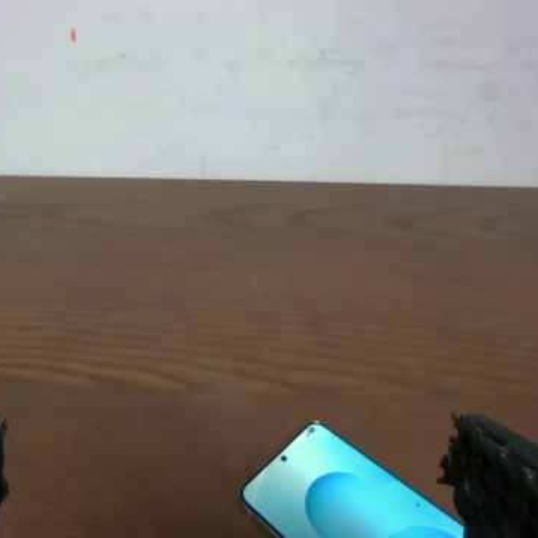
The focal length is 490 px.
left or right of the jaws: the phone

Right.

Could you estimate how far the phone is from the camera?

9.9 in.

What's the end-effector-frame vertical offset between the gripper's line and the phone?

Down by 5.6 in.

